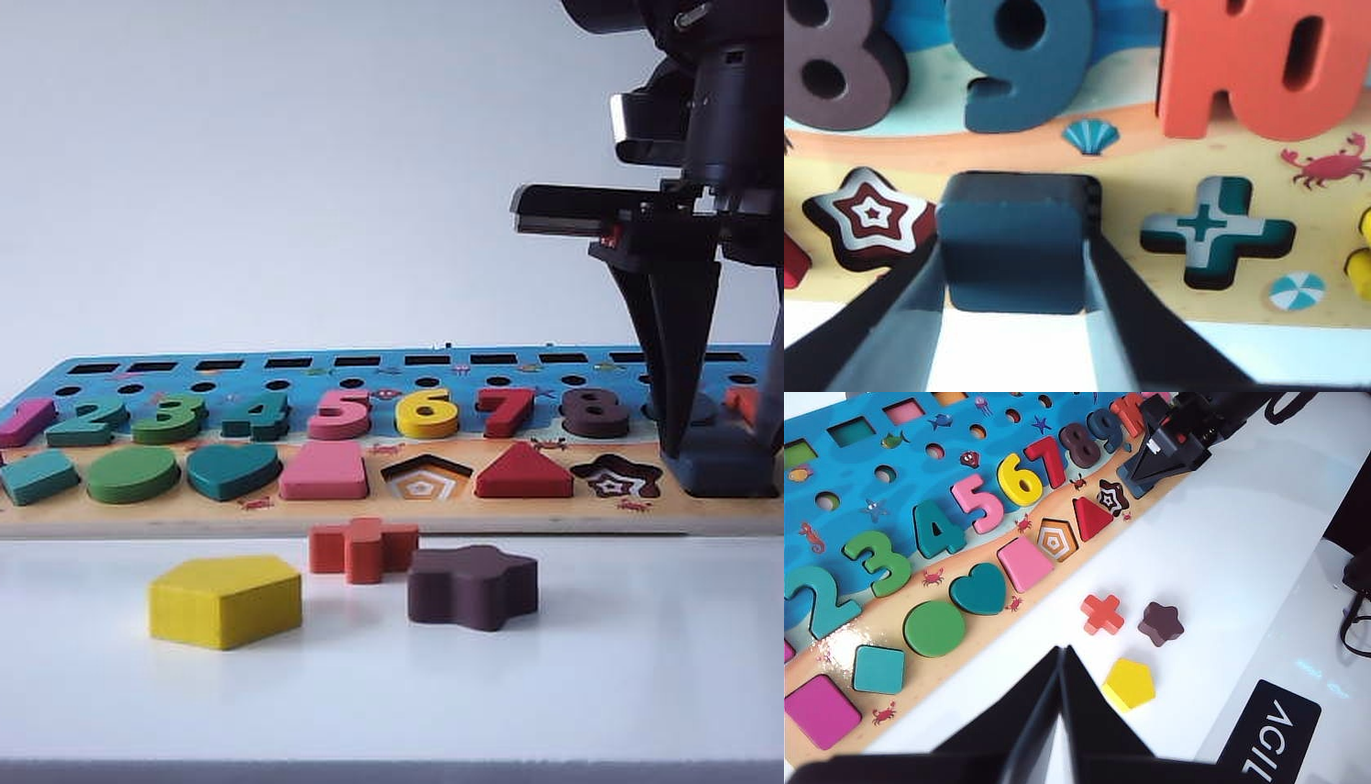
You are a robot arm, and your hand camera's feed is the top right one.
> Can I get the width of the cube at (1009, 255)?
3.0 centimetres
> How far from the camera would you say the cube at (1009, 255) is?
12.1 centimetres
